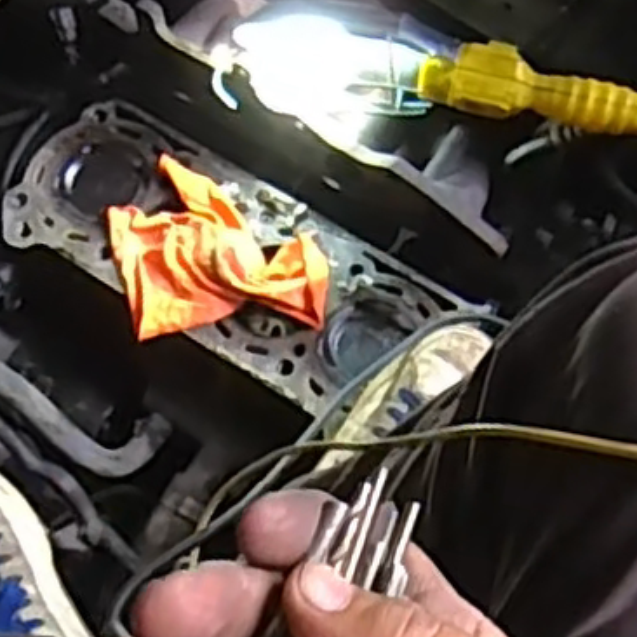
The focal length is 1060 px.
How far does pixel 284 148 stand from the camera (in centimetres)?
82.3

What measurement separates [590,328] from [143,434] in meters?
0.56

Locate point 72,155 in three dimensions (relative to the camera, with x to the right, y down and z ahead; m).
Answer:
(-0.199, -0.132, 0.874)

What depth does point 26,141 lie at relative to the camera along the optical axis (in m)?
0.90

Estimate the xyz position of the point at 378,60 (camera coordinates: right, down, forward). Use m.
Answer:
(0.043, -0.185, 0.749)

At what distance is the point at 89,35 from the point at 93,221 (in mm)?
203

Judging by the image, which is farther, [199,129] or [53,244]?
[199,129]

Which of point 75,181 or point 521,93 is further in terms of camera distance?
point 75,181

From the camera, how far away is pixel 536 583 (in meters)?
0.34

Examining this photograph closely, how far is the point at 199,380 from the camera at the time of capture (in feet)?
2.84

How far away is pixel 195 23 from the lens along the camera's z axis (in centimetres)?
85.1

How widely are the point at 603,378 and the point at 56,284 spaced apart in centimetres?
64.8

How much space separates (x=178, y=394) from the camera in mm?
866

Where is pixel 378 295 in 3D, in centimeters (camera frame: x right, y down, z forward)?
(4.6, -1.8, 80.6)

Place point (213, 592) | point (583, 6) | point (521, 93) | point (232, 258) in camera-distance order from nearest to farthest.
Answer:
point (213, 592)
point (521, 93)
point (232, 258)
point (583, 6)

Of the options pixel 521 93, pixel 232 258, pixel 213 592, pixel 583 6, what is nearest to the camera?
pixel 213 592

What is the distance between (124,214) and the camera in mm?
839

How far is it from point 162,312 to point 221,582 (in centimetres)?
56.8

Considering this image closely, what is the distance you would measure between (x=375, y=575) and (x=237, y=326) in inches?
21.52

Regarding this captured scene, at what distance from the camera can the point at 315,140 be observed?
0.81m

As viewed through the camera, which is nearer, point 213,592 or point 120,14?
point 213,592

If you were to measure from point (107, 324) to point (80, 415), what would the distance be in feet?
0.27

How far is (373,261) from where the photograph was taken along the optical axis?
828 millimetres
